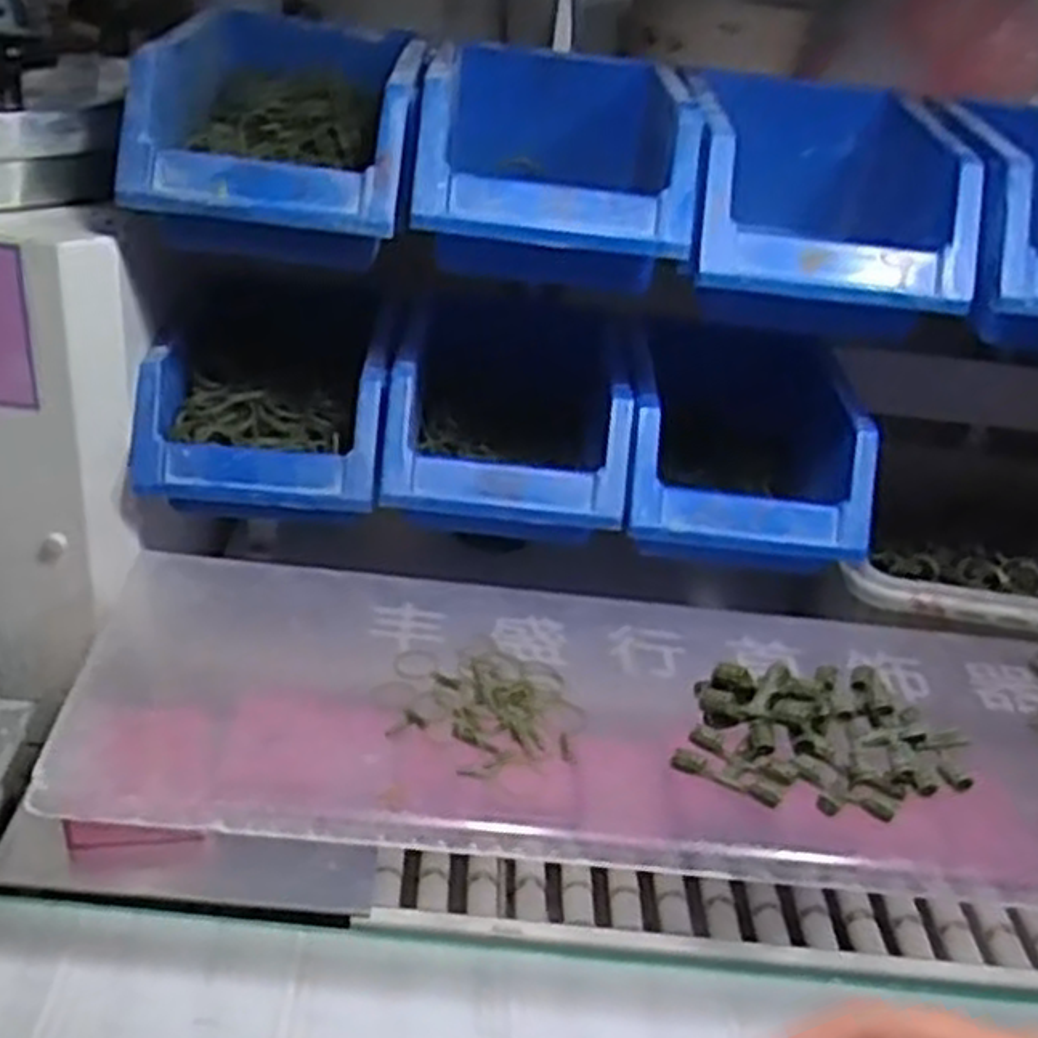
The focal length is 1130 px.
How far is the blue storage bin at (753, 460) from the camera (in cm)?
62.6
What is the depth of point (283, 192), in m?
0.514
